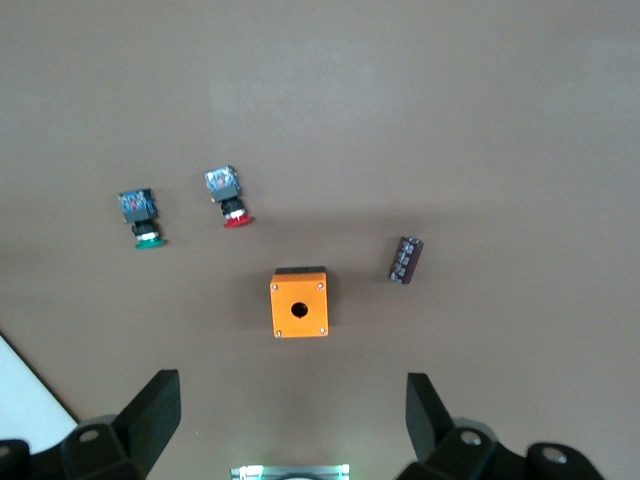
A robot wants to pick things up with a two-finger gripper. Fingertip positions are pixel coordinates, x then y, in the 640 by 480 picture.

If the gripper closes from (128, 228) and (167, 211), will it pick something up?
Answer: Yes

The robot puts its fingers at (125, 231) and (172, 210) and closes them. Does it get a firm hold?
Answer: Yes

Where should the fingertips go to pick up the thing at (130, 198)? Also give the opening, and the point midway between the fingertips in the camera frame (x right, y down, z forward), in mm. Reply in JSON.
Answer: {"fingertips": [[132, 186], [159, 247]], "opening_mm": 90, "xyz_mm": [-242, -33, 529]}

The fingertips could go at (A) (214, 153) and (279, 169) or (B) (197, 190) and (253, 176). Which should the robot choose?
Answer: B

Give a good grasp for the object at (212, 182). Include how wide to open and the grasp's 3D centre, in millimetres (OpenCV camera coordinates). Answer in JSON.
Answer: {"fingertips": [[212, 202], [249, 189]], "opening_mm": 55, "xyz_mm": [-123, -61, 522]}

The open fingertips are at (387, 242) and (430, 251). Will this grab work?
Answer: Yes

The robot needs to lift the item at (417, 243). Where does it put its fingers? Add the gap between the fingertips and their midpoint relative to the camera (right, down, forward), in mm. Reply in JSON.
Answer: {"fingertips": [[389, 252], [420, 262]], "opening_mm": 47, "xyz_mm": [115, 23, 543]}

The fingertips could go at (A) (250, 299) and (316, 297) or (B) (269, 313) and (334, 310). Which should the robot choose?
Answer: B

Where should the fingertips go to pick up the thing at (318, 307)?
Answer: [[268, 301], [333, 298]]

